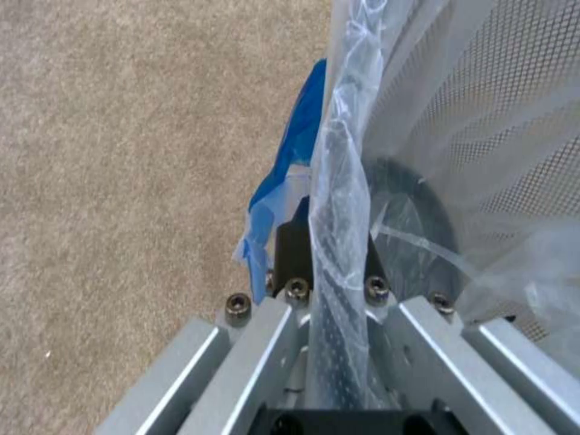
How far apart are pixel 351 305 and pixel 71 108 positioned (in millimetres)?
379

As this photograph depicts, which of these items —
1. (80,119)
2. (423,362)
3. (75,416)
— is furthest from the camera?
(80,119)

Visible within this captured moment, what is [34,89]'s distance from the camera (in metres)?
0.334

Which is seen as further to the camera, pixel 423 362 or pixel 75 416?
pixel 75 416

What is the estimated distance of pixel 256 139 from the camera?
349 mm

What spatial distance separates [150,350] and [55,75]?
0.857ft

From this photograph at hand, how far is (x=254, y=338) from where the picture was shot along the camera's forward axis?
7.9 centimetres

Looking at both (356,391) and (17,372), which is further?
(17,372)

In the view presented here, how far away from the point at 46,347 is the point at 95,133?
18.1cm

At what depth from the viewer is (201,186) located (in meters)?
0.338

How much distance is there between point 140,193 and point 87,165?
65 millimetres

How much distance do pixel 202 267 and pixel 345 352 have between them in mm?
262

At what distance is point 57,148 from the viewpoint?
0.329m

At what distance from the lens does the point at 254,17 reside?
36.5 cm

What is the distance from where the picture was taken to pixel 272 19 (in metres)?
0.367

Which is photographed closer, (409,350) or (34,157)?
(409,350)

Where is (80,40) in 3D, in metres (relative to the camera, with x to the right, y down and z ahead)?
(-0.246, -0.158, 0.344)

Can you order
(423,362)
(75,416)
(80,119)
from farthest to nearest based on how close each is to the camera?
(80,119)
(75,416)
(423,362)

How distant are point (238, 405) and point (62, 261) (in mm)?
345

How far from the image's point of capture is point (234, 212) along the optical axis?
0.337 m

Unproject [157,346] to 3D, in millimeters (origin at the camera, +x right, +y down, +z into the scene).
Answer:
(-141, 103, 316)

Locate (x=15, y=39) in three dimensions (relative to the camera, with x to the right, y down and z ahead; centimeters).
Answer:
(-31.5, -15.5, 33.8)

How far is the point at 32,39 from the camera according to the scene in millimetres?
340
